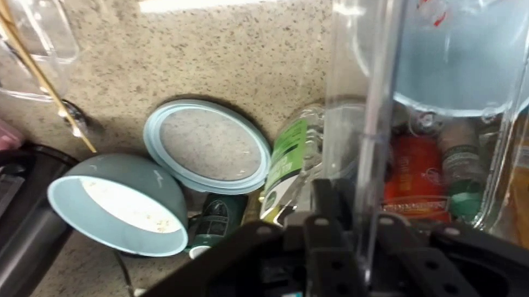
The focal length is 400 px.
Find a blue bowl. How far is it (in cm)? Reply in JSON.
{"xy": [117, 184], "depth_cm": 53.3}
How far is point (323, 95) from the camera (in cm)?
46.9
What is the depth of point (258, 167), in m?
0.587
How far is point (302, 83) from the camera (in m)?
0.462
